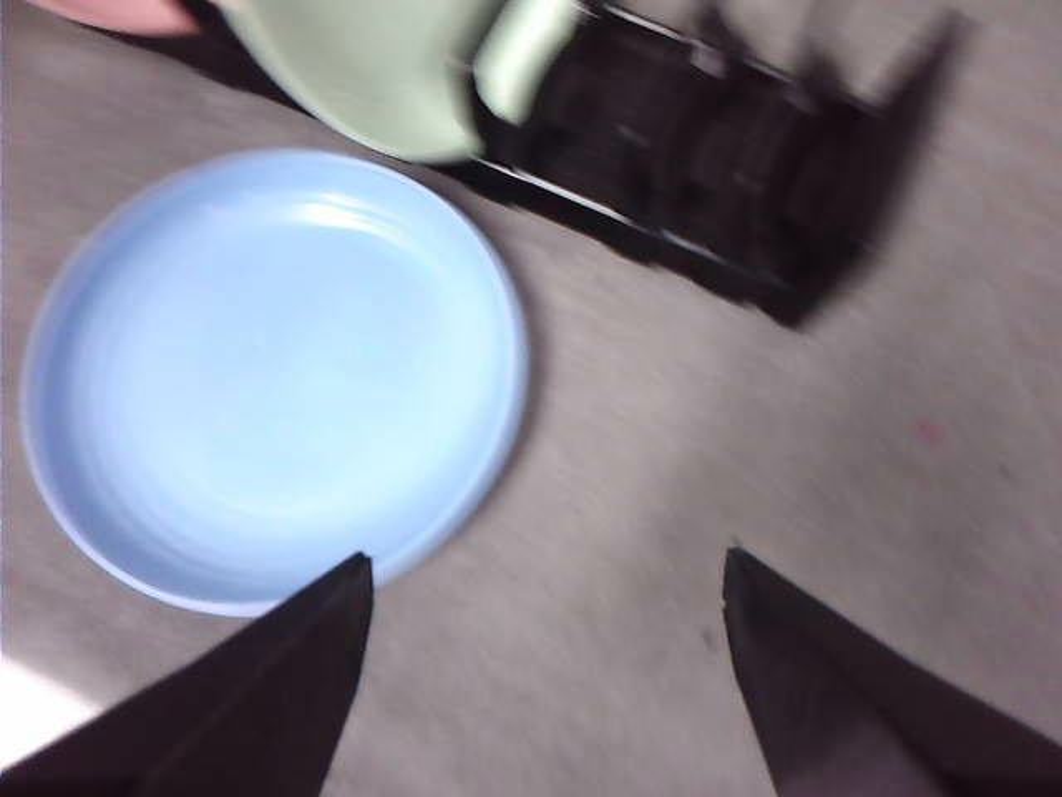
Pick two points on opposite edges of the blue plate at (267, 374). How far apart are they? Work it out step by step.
True size: about 20.7 cm
Edges: (24, 438), (523, 318)
Size in pixels = sqrt((523 - 24)^2 + (438 - 318)^2) = 513 px
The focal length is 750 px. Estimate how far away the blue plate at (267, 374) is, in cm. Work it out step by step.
Distance = focal length * true size / size in pixels = 750 * 20.7 / 513 = 30.3 cm
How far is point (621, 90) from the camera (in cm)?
37.0
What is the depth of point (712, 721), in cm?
29.6
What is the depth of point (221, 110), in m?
0.38
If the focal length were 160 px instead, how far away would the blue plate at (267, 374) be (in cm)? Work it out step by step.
Distance = focal length * true size / size in pixels = 160 * 20.7 / 513 = 6.5 cm
